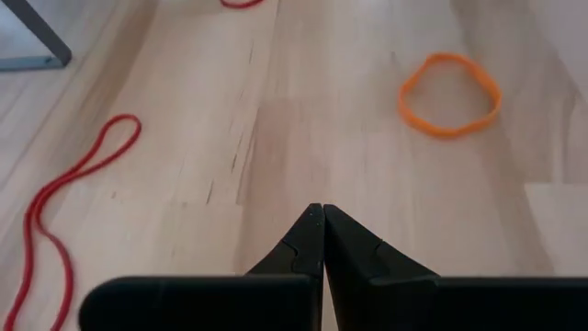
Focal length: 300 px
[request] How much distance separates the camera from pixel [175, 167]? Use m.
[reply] 0.181 m
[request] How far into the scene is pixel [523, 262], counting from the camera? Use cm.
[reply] 12.9 cm
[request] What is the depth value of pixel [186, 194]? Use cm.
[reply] 17.3 cm
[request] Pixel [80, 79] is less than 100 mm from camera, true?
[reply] No
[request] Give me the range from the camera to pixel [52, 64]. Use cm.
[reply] 24.6 cm
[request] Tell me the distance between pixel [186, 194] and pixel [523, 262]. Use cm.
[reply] 17.1 cm
